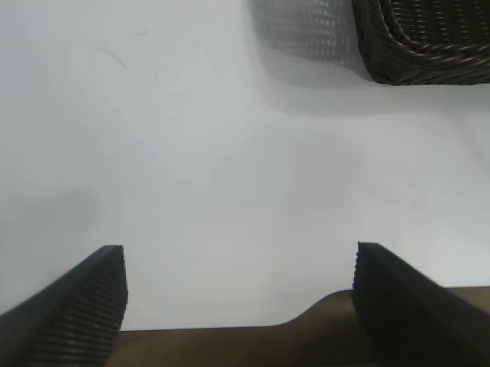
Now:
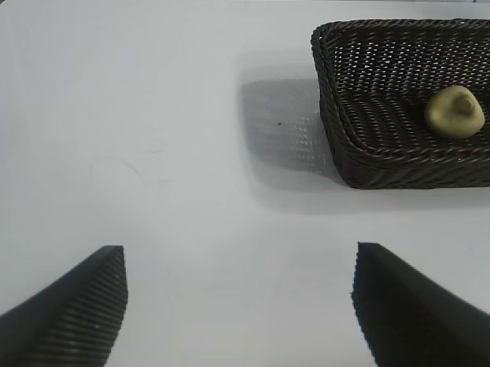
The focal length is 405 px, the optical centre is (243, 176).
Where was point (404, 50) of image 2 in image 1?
out of view
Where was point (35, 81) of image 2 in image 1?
out of view
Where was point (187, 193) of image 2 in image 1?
[183, 91]
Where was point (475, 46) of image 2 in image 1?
out of view
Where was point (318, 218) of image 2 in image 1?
[336, 121]
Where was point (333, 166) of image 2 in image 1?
[358, 55]
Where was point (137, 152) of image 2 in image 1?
[119, 35]
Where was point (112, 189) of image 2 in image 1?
[93, 85]
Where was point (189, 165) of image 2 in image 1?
[184, 53]
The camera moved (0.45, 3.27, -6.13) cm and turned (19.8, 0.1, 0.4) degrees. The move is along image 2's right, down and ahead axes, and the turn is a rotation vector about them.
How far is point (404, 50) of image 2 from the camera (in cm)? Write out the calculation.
In image 1: out of view, so can't triangulate
Estimated depth ≈ 46.8 cm
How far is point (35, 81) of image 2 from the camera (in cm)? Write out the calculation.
In image 1: out of view, so can't triangulate
Estimated depth ≈ 51.5 cm
